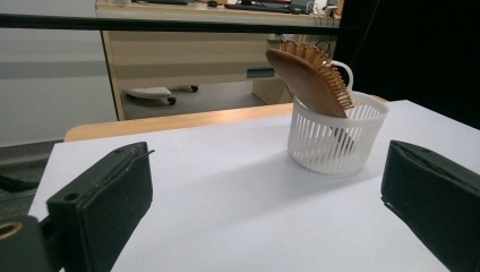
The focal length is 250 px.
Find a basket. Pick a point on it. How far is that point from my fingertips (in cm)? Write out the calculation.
Where the fingertips would meet: pixel (262, 150), depth ~ 11.2 cm
Basket: pixel (331, 141), depth ~ 31.8 cm
Forward = object depth - fingertip depth = 31.8 - 11.2 = 20.6 cm
Right of the fingertips ~ 10.9 cm
Down from the fingertips ~ 0.0 cm
Total distance = sqrt(forward**2 + right**2 + down**2) = sqrt(20.6**2 + 10.9**2 + 0.0**2) = 23.3 cm
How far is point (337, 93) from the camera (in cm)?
27.2
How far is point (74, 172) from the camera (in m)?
0.312
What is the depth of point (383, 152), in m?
0.423
